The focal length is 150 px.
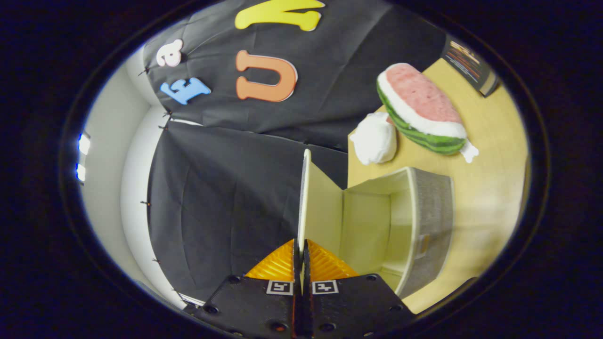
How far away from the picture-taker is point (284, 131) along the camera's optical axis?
3.122ft

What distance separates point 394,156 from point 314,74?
0.48 metres

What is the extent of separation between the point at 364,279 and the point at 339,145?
990mm

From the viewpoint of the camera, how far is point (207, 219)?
819mm

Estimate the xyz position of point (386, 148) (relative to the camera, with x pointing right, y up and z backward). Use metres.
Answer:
(0.220, 0.076, -0.369)

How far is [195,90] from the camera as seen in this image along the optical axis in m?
0.62

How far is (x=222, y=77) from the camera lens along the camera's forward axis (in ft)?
1.78

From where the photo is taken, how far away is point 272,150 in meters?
0.99

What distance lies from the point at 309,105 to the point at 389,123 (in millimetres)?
452

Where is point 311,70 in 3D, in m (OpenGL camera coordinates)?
(0.021, 0.474, -0.480)

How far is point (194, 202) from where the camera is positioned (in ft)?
2.67

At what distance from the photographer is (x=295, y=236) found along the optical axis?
38.00 inches

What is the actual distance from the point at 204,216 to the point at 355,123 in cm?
115.7

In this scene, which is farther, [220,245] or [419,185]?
[220,245]

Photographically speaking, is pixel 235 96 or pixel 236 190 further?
pixel 236 190

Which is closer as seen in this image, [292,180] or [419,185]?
[419,185]

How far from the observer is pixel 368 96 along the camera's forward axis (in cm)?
55.1
